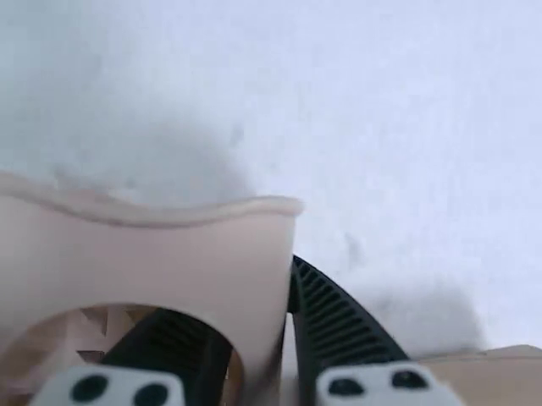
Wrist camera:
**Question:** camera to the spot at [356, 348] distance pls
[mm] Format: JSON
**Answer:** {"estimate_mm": 108}

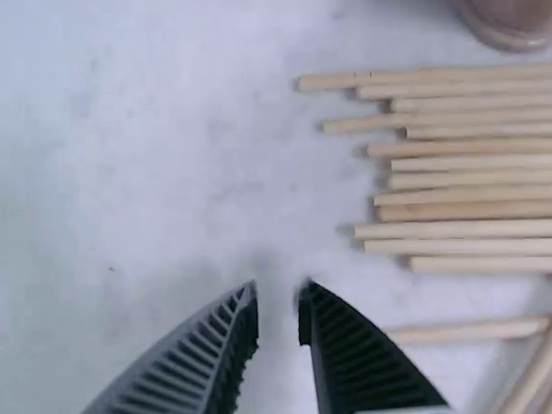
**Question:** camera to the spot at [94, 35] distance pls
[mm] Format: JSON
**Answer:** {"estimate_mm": 150}

